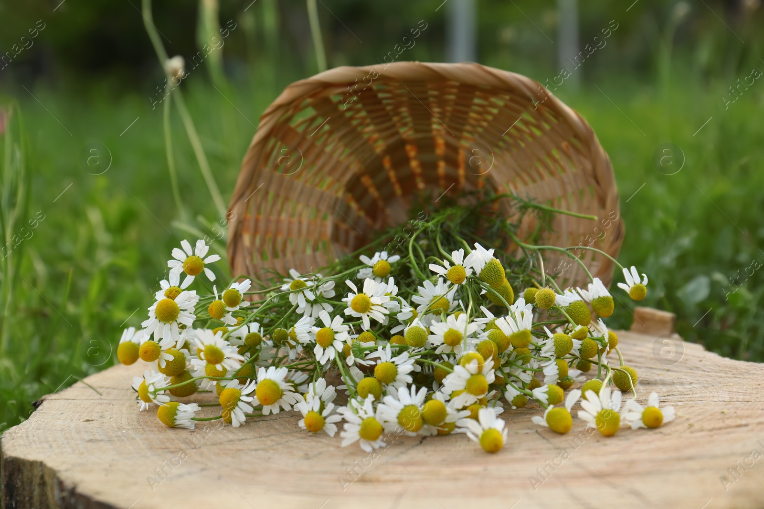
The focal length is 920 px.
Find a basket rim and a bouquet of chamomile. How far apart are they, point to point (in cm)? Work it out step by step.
Basket rim: at (429, 76), depth ~ 42.1 cm
Bouquet of chamomile: at (396, 339), depth ~ 39.7 cm
Gap in the image plane ~ 11.9 cm
Depth gap = 42.1 - 39.7 = 2.4 cm
Total distance = sqrt(gap in the image plane**2 + depth gap**2) = sqrt(11.9**2 + 2.4**2) = 12.1 cm
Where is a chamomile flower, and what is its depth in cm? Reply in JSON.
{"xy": [361, 425], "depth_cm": 35.8}
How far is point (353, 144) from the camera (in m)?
0.541
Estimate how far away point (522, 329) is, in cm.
37.4
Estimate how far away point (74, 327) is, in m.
0.611
